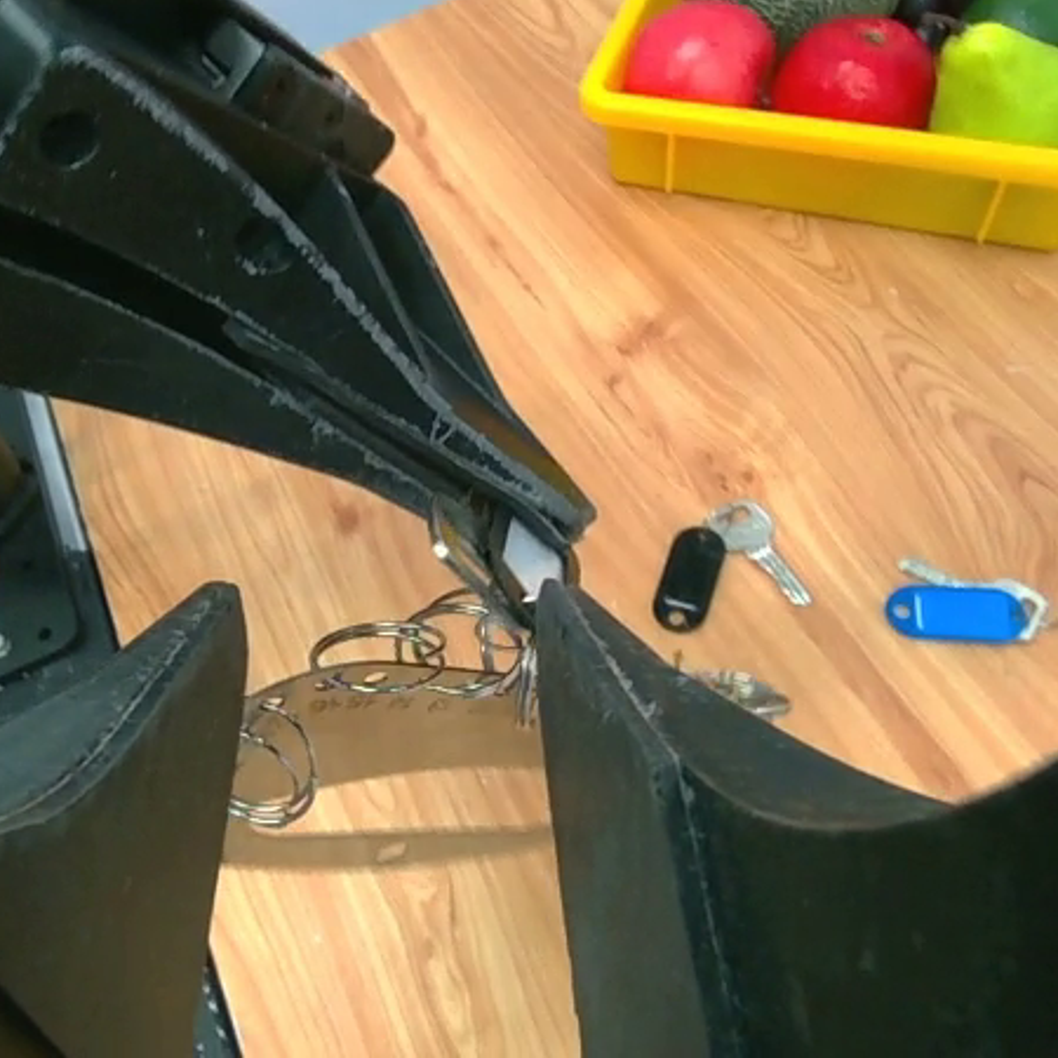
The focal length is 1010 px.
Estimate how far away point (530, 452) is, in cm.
18.3
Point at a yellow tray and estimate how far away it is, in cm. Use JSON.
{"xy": [958, 186], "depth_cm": 45.4}
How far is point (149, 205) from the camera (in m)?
0.135
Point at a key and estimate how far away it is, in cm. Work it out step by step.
Pixel: (741, 523)
Edge pixels: (725, 508), (810, 593)
Size in pixels = √((810 - 725)² + (593 - 508)²) = 120 px
True size ≈ 4.8 cm
Depth = focal length × true size / size in pixels = 1010 × 4.8 / 120 = 40.4 cm
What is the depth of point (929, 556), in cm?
40.3
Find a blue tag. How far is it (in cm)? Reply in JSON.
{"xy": [962, 612], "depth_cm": 38.1}
